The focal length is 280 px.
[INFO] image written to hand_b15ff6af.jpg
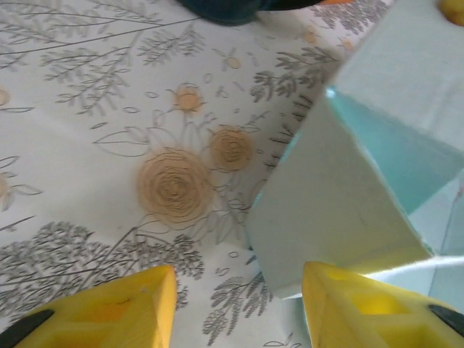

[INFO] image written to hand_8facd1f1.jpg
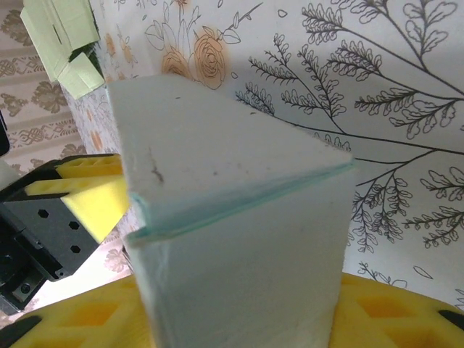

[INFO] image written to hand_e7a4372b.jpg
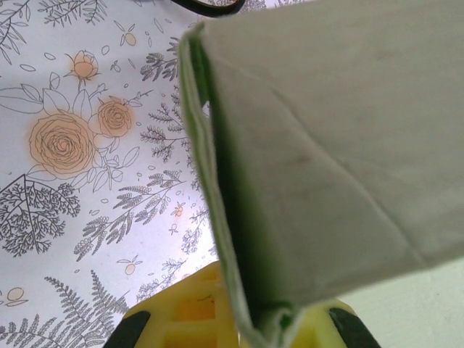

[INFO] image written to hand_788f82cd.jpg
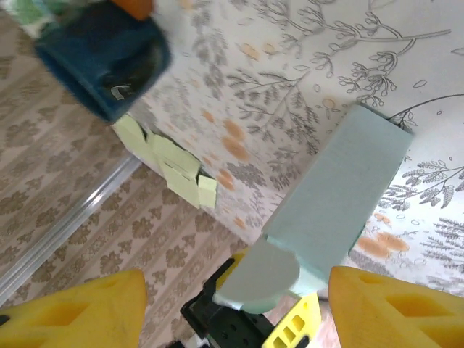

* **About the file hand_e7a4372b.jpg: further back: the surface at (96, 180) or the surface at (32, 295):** surface at (96, 180)
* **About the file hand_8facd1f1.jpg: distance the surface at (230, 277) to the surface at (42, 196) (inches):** 5.9
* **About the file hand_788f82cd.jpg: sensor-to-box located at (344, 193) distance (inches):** 5.9
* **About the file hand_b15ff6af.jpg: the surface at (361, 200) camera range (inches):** 2.9
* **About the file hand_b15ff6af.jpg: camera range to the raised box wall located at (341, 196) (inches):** 3.2
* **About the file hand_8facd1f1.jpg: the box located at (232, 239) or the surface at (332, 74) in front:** box located at (232, 239)
